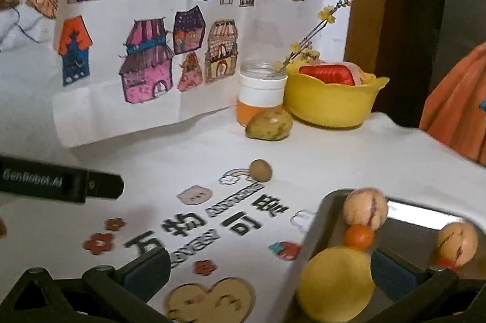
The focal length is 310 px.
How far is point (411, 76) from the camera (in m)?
0.78
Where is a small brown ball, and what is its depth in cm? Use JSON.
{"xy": [459, 238], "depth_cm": 26.0}
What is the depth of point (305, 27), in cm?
61.5
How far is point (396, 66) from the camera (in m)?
0.76
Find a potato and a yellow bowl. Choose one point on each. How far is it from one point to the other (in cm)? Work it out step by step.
Potato: pixel (272, 124), depth ≈ 47.3 cm
Yellow bowl: pixel (328, 105), depth ≈ 51.9 cm
Offset across the image ≈ 10.5 cm
Depth offset = 51.9 − 47.3 = 4.6 cm
Total distance = √(offset across the image² + depth offset²) = √(10.5² + 4.6²) = 11.5 cm
